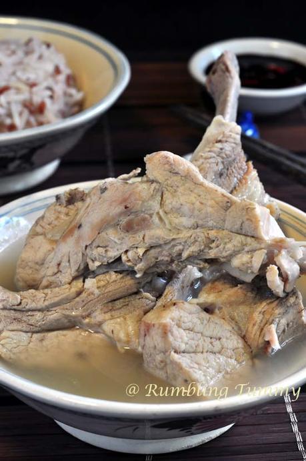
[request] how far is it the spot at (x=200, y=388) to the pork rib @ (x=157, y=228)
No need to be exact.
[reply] About 74 mm.
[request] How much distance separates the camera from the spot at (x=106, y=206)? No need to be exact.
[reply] About 477 mm.
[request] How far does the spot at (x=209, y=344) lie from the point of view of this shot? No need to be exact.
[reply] About 475 mm.
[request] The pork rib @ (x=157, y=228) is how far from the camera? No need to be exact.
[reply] About 474 mm.
